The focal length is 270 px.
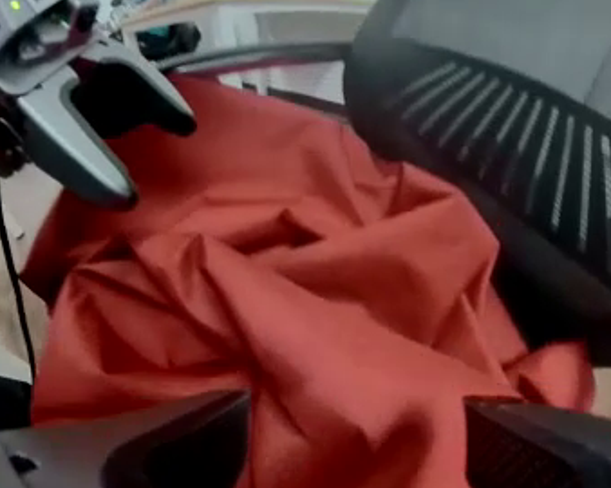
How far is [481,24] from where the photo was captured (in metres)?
0.25

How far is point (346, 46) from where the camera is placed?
442 mm

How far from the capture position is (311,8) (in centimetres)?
153.1

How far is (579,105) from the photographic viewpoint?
0.18m

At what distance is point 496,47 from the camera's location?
0.25m

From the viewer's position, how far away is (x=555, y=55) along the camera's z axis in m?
0.19

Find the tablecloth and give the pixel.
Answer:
[315,333]

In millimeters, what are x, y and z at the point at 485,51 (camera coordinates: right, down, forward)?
(215, -250, 259)

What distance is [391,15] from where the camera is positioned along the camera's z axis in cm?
36.4

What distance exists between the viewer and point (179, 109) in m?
0.21
